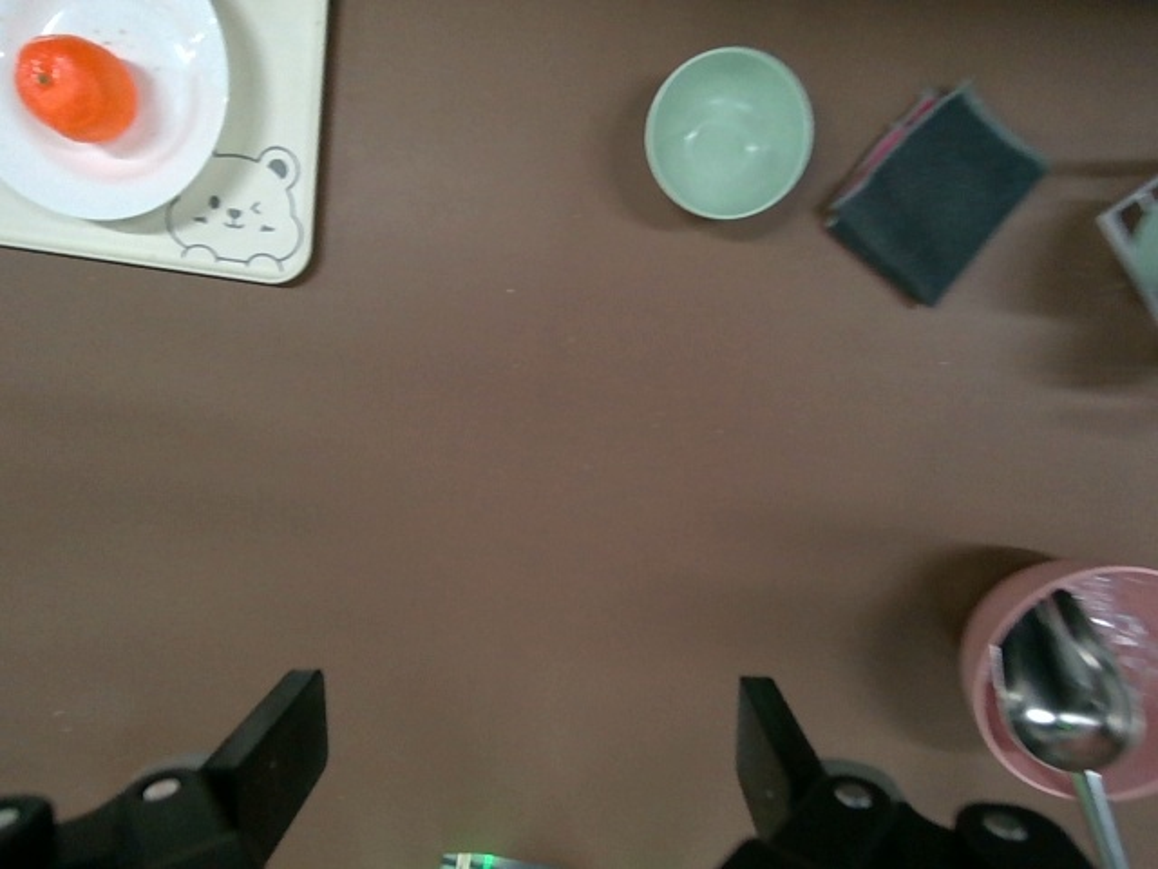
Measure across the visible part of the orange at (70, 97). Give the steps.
Physical size ≈ 7.0 cm
Opposite edges: (55, 129), (96, 46)
Size in the image = √((96 - 55)² + (129 - 46)²) = 93 px
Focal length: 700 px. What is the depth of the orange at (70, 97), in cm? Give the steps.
Distance = focal length · physical size / size in the image = 700 · 7.0 / 93 = 52.7 cm
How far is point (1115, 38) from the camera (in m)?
0.544
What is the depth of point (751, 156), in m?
0.557
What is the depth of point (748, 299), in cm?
59.0
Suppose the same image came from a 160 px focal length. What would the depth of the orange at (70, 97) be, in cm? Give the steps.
Distance = focal length · physical size / size in the image = 160 · 7.0 / 93 = 12.0 cm
